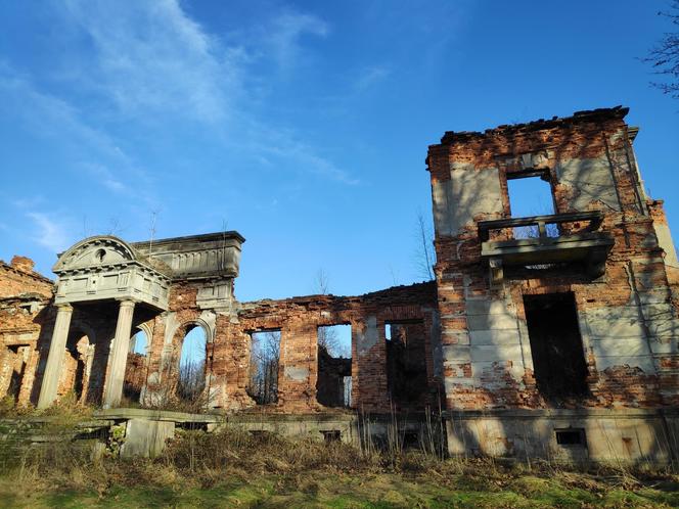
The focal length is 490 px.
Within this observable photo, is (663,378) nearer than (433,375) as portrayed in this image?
Yes

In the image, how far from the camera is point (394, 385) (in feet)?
52.9

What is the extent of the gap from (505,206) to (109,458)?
426 inches

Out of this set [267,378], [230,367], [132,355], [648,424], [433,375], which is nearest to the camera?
[648,424]

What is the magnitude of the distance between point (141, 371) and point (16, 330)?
5133 millimetres

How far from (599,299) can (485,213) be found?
129 inches

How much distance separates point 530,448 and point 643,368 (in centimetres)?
298

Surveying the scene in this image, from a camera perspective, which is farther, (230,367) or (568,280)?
(230,367)

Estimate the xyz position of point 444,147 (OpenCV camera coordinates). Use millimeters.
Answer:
(2807, -2861, 13195)

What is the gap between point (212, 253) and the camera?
1805cm

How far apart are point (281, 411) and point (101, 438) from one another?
5.07m

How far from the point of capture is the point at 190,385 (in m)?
18.5

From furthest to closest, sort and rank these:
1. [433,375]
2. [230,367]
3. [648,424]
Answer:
[230,367]
[433,375]
[648,424]

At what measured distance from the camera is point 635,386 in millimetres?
10328

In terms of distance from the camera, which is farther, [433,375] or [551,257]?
[433,375]

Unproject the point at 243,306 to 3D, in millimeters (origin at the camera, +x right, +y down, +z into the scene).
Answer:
(-3253, 1757, 16766)

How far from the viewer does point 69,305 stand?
17.4m

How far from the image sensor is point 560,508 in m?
6.88

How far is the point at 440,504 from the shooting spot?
703 cm

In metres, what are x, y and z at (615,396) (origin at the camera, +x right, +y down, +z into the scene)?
(5.78, 2.97, 10.34)

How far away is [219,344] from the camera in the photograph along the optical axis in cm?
1631

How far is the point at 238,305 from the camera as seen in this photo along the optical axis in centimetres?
1688

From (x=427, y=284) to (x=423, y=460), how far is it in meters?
5.79
